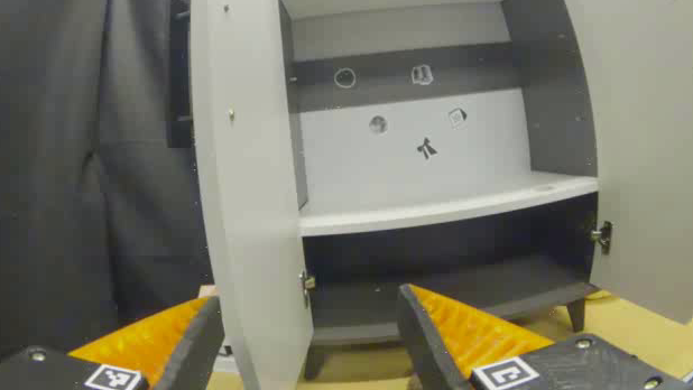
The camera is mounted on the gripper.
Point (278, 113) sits 16 in from the camera.
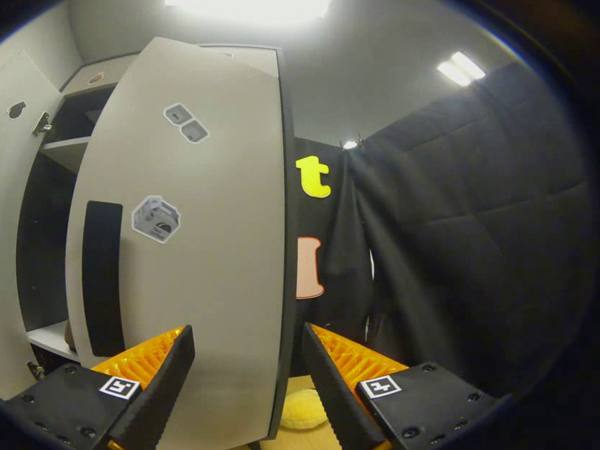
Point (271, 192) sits 12 in from the camera.
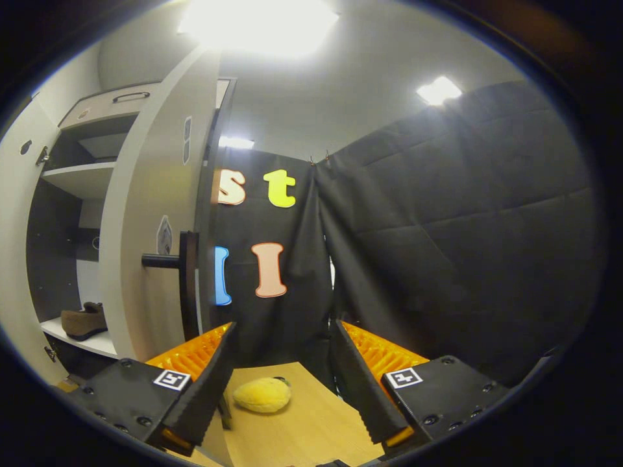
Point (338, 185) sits 43 in from the camera.
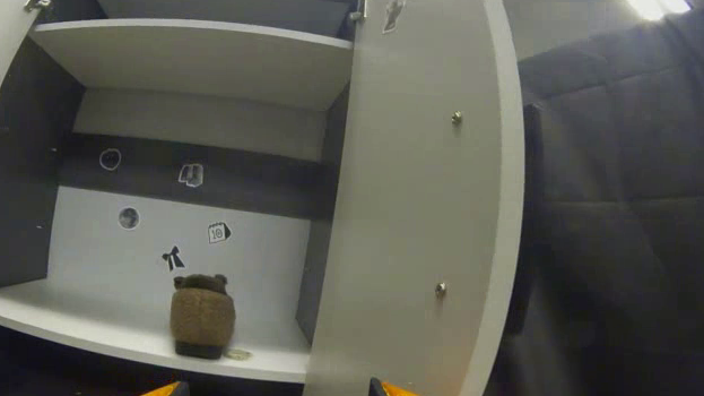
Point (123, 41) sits 15 in from the camera.
